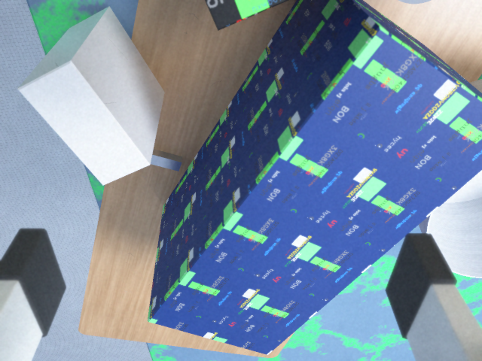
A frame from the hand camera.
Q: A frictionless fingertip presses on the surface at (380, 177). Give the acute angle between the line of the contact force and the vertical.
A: 0°
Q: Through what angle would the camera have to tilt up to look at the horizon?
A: 52°
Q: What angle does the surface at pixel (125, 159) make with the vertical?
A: 90°
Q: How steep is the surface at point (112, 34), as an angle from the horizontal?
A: 90°
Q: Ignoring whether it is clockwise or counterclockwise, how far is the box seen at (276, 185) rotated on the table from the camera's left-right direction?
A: 58°
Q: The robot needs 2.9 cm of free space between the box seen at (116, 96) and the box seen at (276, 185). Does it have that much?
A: yes
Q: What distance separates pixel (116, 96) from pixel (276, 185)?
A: 9.6 cm
